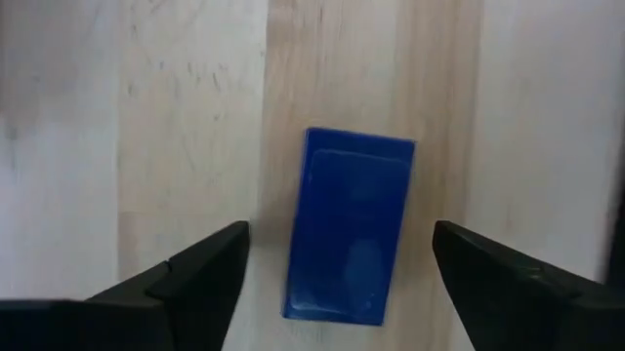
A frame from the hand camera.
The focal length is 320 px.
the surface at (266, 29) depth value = 0.103 m
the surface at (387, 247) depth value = 0.100 m
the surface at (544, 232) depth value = 0.125 m
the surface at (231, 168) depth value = 0.107 m
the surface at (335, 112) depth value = 0.109 m
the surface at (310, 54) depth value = 0.105 m
